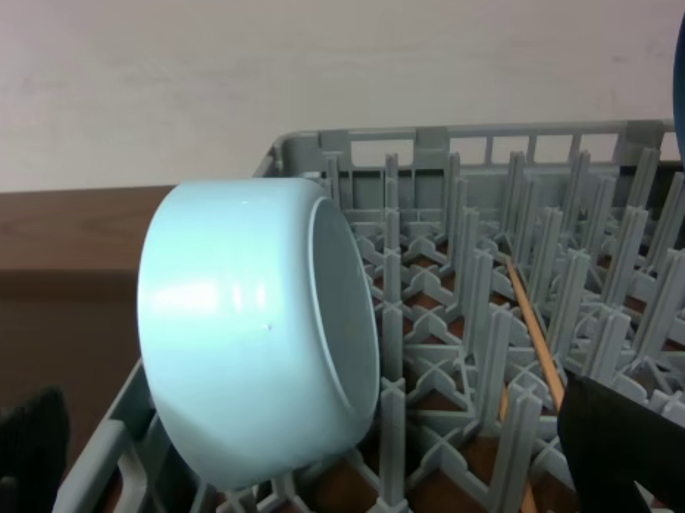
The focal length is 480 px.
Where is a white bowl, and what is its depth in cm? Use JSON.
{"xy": [257, 334], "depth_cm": 13.4}
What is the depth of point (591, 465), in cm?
7.8
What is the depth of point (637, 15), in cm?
50.0
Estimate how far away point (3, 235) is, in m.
0.553
